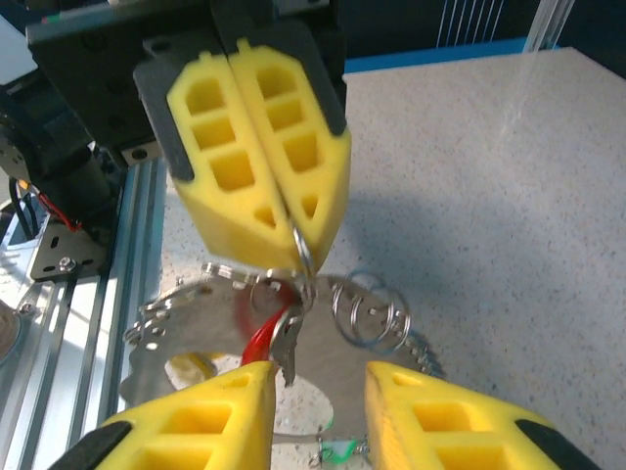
In three-dimensional space, how far apart are the point at (60, 452) and the point at (460, 337)? (Unit: cm) Roughly is fine. Spell it out.
Thirty-one centimetres.
Please report the distance between the lens and the point at (166, 222). (Unit: cm) Roughly is fine. Spell it out.
Forty-one centimetres.
camera to the point at (460, 337) distance pls
(Unit: cm) Roughly is fine. Spell it out.
Thirty-one centimetres.
which one closer to camera, the point at (56, 231) or the point at (127, 430)?
The point at (127, 430).
Estimate the distance from the camera to the point at (288, 243). (Unit: cm) Roughly is fine. Spell it out.
Ten centimetres.
Report the depth value at the point at (387, 258). (Unit: cm) Roughly is fine. Spell it out.
Thirty-seven centimetres.
Give the depth of the point at (60, 452) relative to the camera. (Unit: cm) Roughly is fine. Spell it out.
Twenty-six centimetres.
What's the straight distance from the point at (288, 243) over to the point at (166, 222)? (Unit: cm) Roughly is fine. Spell it out.
Thirty-five centimetres.
